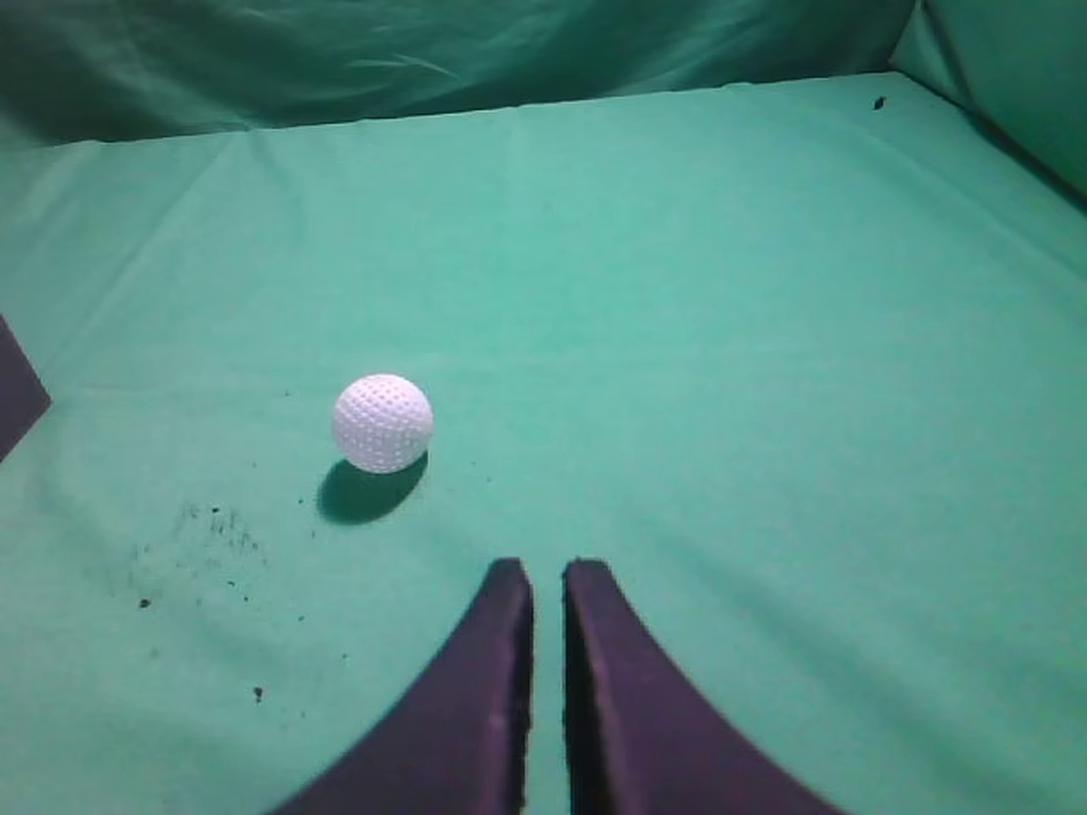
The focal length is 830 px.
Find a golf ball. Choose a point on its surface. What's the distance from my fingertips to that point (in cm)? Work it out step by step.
Where the fingertips would meet: pixel (539, 551), depth ≈ 12.1 cm
Golf ball: pixel (382, 423), depth ≈ 32.5 cm
Forward = object depth − fingertip depth = 32.5 − 12.1 = 20.4 cm
Right of the fingertips ≈ -6.3 cm
Down from the fingertips ≈ -0.7 cm
Straight-line distance = √(forward² + right² + down²) = √(20.4² + (-6.3)² + (-0.7)²) = 21.4 cm
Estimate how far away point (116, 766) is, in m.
0.258
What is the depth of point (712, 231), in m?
0.483
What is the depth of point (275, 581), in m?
0.309
